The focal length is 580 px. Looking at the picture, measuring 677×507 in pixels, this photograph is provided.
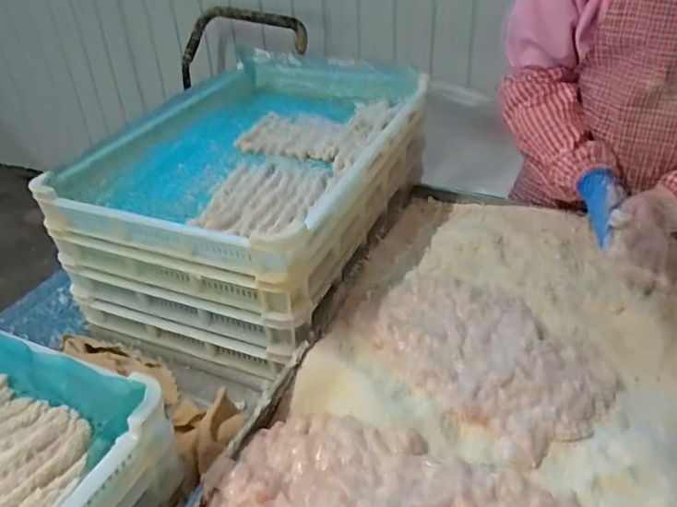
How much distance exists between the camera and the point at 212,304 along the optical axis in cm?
75.0

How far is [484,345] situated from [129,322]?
1.713 feet

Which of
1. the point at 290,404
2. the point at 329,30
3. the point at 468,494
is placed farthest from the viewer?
the point at 329,30

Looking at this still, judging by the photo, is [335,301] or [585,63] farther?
[585,63]

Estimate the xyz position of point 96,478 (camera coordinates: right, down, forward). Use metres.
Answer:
(-0.201, 0.187, 0.477)

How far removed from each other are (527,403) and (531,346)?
0.09 metres

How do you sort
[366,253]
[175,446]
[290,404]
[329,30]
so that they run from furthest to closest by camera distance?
1. [329,30]
2. [366,253]
3. [290,404]
4. [175,446]

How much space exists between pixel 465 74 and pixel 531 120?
1.18 m

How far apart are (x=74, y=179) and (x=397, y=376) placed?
529mm

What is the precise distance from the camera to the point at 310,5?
6.888 feet

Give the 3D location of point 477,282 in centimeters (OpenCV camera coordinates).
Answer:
(19.5, 4.1, 80.8)

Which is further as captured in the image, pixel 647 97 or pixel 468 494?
pixel 647 97

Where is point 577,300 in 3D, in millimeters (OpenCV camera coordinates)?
(333, 65, 799)

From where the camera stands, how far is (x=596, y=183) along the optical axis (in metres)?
0.82

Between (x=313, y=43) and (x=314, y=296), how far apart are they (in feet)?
5.41

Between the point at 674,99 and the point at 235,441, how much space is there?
72.9 cm

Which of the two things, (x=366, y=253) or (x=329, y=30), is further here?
(x=329, y=30)

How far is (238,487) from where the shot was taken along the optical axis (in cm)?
55.4

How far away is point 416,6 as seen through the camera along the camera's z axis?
1973 mm

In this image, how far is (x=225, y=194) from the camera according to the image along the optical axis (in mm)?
791

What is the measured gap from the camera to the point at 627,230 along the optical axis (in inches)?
29.84

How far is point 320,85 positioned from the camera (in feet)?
3.67

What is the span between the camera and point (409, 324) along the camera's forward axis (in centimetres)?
72.6
